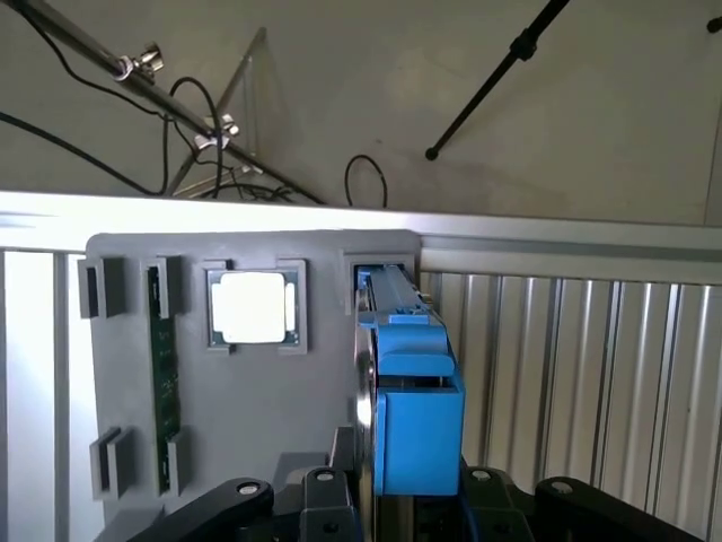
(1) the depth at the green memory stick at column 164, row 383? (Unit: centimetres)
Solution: Seen from the camera, the green memory stick at column 164, row 383 lies at a depth of 27.0 centimetres.
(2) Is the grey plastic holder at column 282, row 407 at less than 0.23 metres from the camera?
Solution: No
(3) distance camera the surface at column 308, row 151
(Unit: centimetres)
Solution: The z-distance from the camera to the surface at column 308, row 151 is 107.2 centimetres.
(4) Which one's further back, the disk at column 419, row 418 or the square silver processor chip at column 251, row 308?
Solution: Of the disk at column 419, row 418 and the square silver processor chip at column 251, row 308, the camera is farther from the square silver processor chip.
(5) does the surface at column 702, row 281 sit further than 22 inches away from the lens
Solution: No
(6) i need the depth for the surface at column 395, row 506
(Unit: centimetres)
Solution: Measured from the camera, the surface at column 395, row 506 is 9.9 centimetres away.
